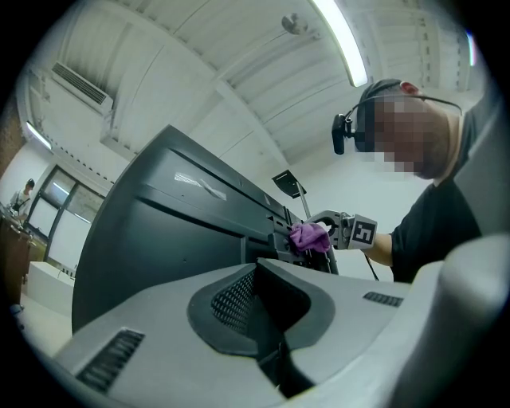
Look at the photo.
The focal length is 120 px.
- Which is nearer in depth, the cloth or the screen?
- It looks like the screen is nearer.
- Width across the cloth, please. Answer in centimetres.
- Maybe 6.6 centimetres.
